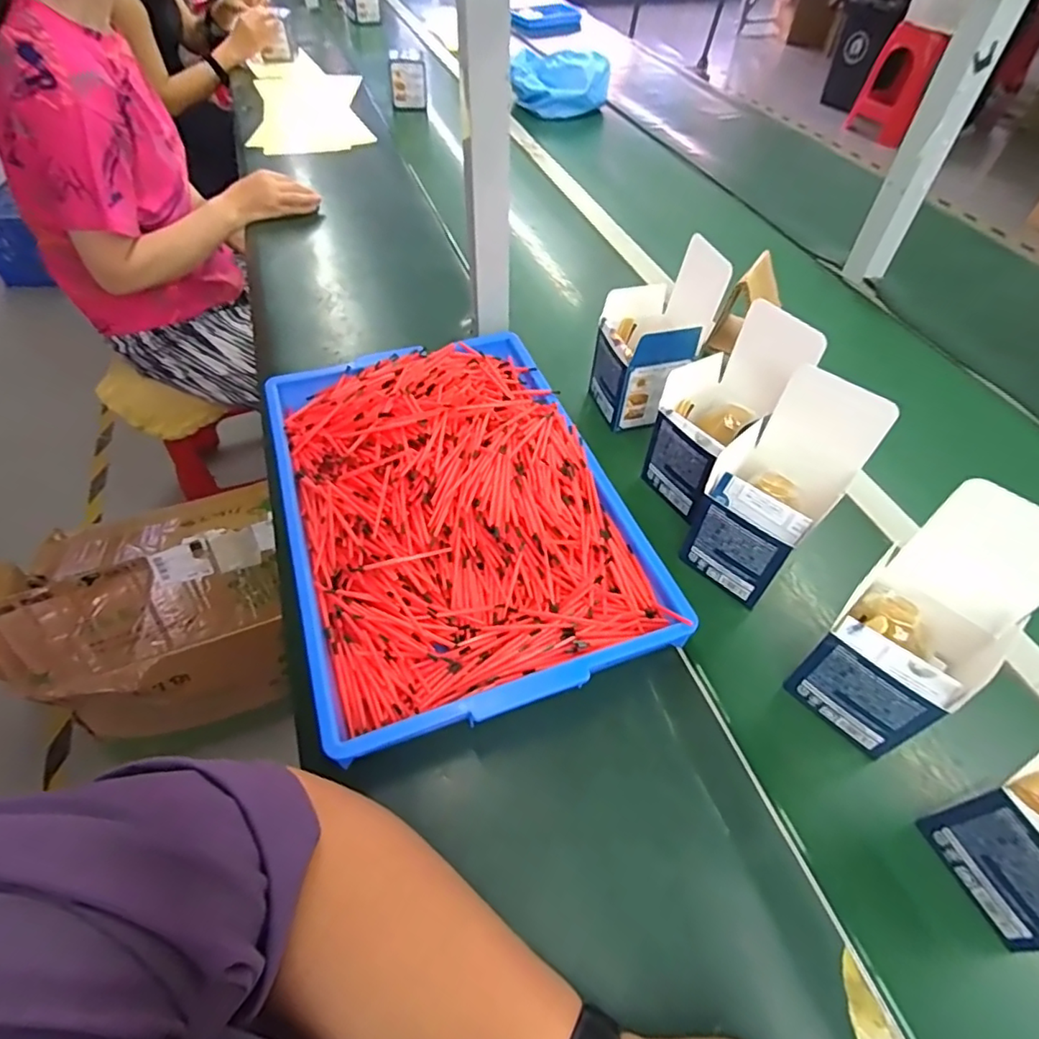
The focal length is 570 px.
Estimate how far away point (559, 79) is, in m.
1.253
